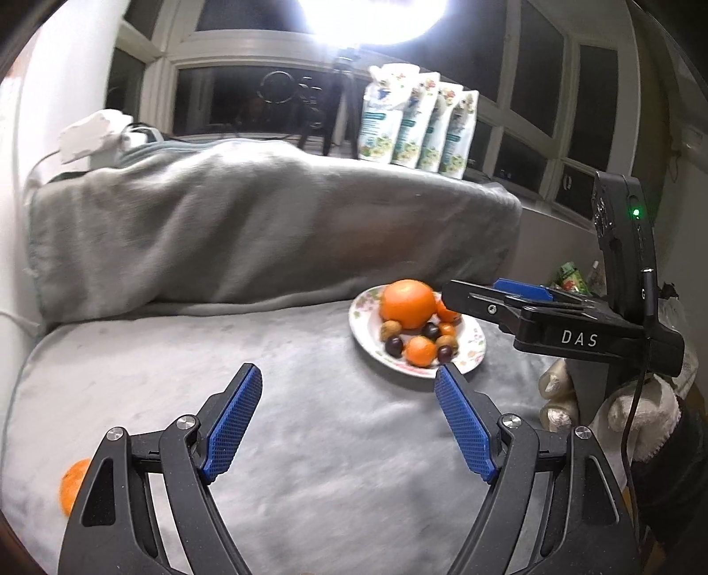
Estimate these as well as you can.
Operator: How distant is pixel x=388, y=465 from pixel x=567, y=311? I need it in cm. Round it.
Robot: 19
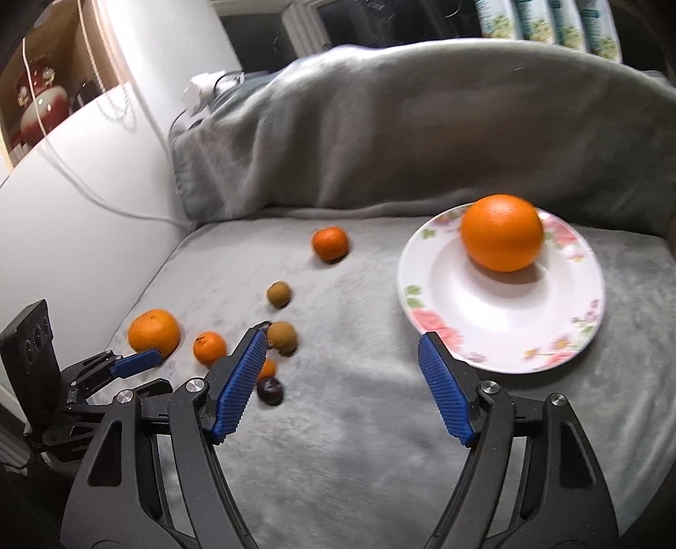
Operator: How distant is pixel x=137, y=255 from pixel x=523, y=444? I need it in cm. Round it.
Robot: 61
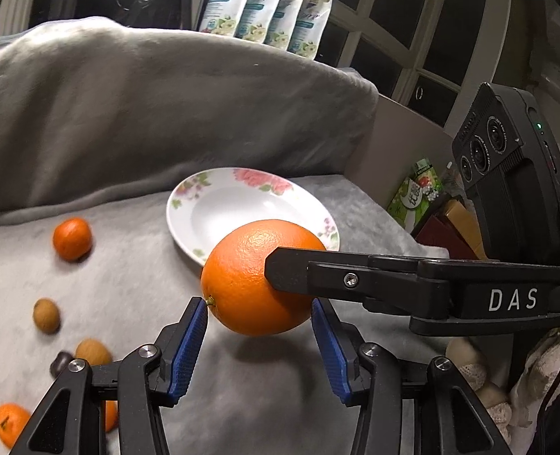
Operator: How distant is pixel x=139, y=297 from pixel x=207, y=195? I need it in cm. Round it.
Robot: 14
